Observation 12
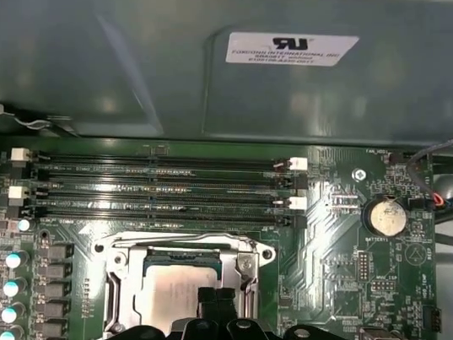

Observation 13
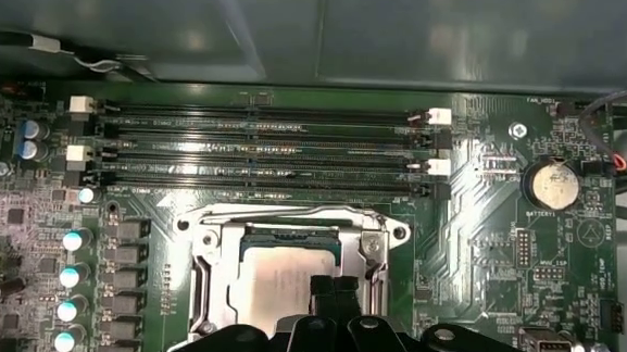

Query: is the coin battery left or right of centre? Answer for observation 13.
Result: right
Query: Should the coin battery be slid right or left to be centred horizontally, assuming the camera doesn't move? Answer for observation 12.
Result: left
